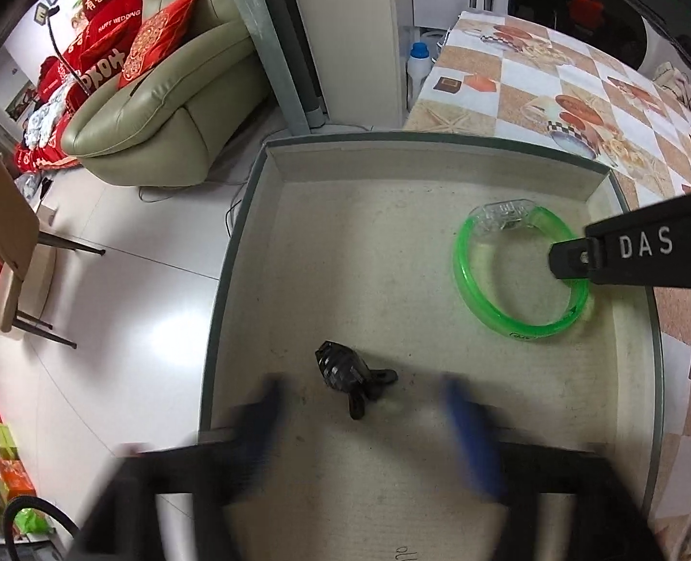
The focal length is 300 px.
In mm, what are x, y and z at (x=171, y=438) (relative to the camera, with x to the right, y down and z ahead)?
(-542, 467, 700)

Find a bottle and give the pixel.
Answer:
(417,68)

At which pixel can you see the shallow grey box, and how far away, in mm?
[410, 140], 145 mm

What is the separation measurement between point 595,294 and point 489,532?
0.462 ft

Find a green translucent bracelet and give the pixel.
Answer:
(463, 280)

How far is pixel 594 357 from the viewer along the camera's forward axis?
11.3cm

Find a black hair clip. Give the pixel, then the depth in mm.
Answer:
(345, 372), 117 mm

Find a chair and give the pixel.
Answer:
(10, 242)

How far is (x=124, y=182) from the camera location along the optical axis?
90.2cm

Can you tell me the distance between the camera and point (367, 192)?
6.69 inches

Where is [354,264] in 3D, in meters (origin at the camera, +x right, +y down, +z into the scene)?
(0.004, -0.008, 0.153)

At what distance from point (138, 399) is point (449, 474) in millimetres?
1040

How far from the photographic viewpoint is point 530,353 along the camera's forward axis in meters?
0.121

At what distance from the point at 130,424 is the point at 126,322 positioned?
1.210 ft

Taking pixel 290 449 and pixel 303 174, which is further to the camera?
pixel 303 174

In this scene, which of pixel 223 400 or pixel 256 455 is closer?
pixel 256 455

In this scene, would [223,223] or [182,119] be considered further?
[223,223]

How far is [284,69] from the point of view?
27.64 inches

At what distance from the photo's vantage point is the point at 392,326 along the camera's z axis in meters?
0.138

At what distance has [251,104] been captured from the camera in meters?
0.874

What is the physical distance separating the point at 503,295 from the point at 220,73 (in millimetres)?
845

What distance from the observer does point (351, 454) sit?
4.64 inches

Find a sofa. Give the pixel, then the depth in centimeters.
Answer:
(169,116), 56.3 centimeters
